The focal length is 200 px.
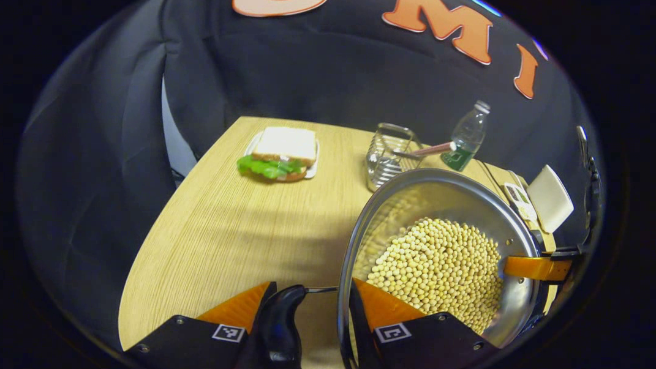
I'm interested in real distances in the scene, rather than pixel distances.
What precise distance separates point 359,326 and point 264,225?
0.614 ft

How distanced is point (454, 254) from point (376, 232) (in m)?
0.111

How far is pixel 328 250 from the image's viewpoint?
22.3cm

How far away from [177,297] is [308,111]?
58.1 cm

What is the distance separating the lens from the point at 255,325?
0.069 m

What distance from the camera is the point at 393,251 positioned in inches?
7.51

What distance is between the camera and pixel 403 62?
38.5 centimetres

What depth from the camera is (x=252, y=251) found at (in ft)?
0.662

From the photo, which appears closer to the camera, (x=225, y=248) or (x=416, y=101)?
(x=225, y=248)

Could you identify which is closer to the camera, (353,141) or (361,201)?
(361,201)

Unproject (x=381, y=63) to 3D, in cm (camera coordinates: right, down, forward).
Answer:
(14.7, -35.0, 40.1)

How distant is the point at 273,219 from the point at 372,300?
17.8cm

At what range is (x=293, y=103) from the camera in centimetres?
53.1

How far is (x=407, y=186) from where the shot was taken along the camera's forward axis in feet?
0.565

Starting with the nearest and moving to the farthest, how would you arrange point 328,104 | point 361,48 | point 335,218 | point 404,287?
point 404,287, point 335,218, point 361,48, point 328,104

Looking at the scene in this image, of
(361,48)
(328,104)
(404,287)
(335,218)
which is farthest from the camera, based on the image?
(328,104)

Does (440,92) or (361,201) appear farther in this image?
(440,92)

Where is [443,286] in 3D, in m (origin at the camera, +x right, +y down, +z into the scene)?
(0.127, 0.118, 0.154)

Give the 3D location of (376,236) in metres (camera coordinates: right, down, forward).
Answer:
(0.048, 0.056, 0.180)

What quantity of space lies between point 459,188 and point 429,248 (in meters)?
0.085

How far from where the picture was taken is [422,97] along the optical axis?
0.462 meters

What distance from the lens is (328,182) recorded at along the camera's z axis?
31.4 cm

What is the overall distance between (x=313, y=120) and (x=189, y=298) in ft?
1.892
